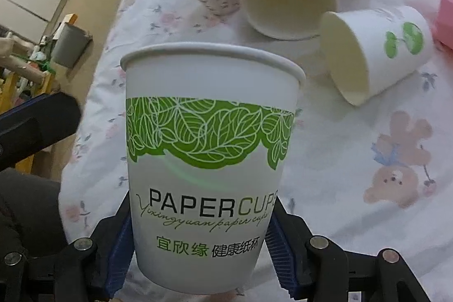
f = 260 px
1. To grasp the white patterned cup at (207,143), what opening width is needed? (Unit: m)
about 0.053 metres
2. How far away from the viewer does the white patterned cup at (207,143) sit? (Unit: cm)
about 7.0 centimetres
